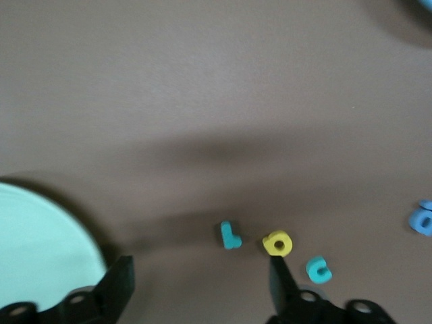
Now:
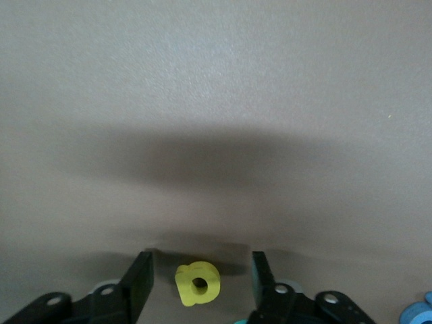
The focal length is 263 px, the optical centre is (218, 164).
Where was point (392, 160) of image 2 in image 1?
[363, 132]
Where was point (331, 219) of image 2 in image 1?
[340, 178]
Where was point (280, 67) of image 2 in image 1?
[279, 106]
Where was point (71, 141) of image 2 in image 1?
[179, 189]
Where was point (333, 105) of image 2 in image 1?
[316, 115]
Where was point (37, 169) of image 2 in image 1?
[165, 212]
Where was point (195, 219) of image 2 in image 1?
[262, 207]
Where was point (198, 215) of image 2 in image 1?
[263, 205]
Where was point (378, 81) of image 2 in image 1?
[337, 92]
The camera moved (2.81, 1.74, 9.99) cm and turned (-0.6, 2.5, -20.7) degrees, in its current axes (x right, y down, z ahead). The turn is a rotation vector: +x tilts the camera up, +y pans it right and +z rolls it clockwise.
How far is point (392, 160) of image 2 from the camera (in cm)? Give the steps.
Match in image 1: (363, 132)
Lens distortion: small
Without the rotation = (363, 132) rotated by (0.6, -2.5, 20.7) degrees = (351, 180)
Disparity in x = 351 − 392 = -41 px
Pixels from centre = 351 − 218 = 133 px
Depth = (focal length × move right − pixels from centre × move ahead) / disparity = (263 × 2.81 − 133 × 9.99) / (-41) = (739.03 − 1328.67) / (-41) = -589.64 / (-41) = 14.4 cm
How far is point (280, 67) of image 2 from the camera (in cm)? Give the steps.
Match in image 1: (279, 106)
Lens distortion: small
Without the rotation = (279, 106) rotated by (0.6, -2.5, 20.7) degrees = (284, 127)
Disparity in y = 127 − 67 = 60 px
Pixels from centre = 127 − 164 = -37 px
Depth = (focal length × move down − pixels from centre × move ahead) / disparity = (263 × 1.74 − (-37) × 9.99) / 60 = (457.62 − (-369.63)) / 60 = 827.25 / 60 = 13.8 cm
